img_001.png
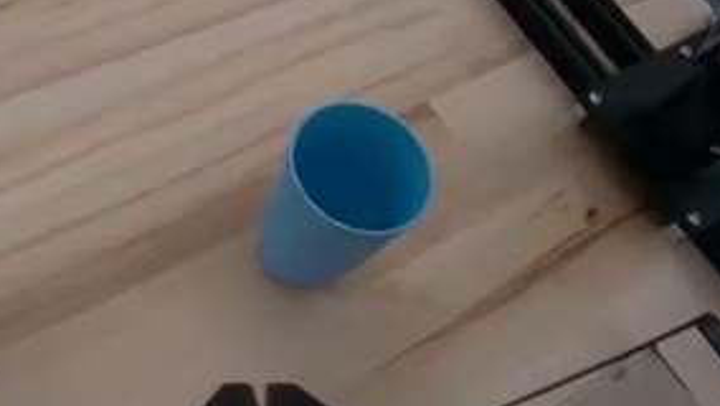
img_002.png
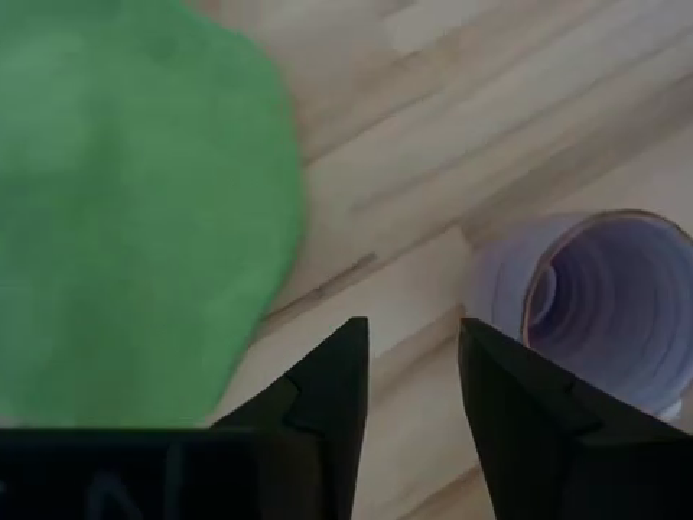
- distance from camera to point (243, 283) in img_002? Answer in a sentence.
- I'd estimate 255 millimeters.
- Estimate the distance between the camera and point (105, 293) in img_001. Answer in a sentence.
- It's roughly 454 millimeters from the lens.
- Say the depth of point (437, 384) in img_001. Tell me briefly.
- About 516 millimeters.
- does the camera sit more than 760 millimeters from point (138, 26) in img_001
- No
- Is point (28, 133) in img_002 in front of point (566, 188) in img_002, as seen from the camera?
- Yes
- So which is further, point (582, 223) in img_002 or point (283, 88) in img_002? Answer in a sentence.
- Point (283, 88) in img_002 is further.
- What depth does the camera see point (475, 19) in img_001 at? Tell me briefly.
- About 681 millimeters.
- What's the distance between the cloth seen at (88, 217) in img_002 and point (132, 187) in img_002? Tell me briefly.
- approx 25 millimeters
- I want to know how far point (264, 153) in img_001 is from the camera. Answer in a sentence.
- Its depth is about 542 millimeters.
